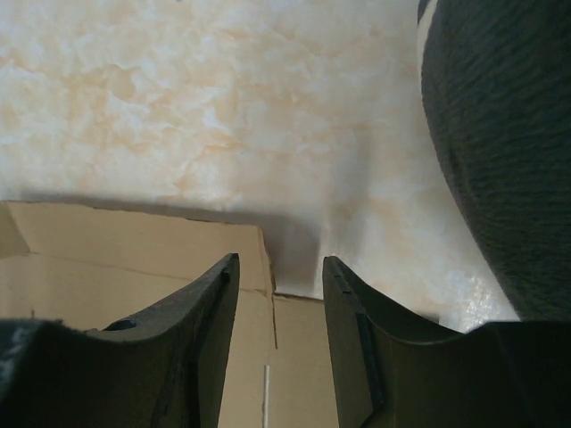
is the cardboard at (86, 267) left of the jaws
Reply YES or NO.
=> YES
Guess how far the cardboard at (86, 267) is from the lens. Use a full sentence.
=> The z-distance from the camera to the cardboard at (86, 267) is 0.324 metres.
